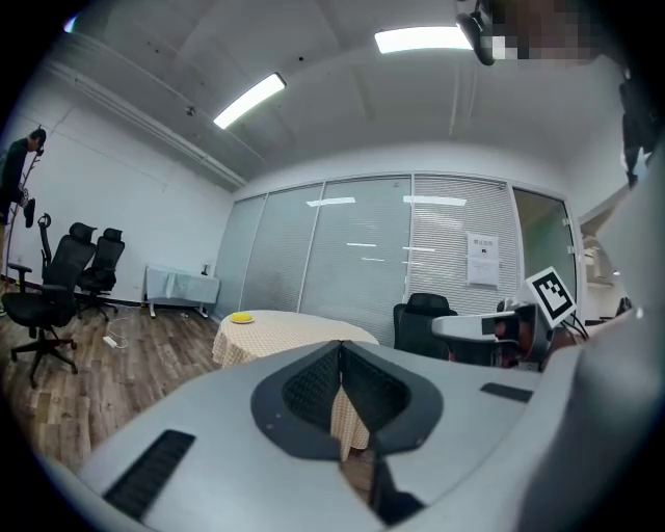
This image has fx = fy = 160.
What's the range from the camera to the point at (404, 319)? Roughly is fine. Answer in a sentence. It's roughly 1.2m from the lens.
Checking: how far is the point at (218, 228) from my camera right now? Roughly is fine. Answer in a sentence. The depth is 2.8m.
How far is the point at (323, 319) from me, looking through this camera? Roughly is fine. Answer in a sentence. I'd estimate 1.4m.
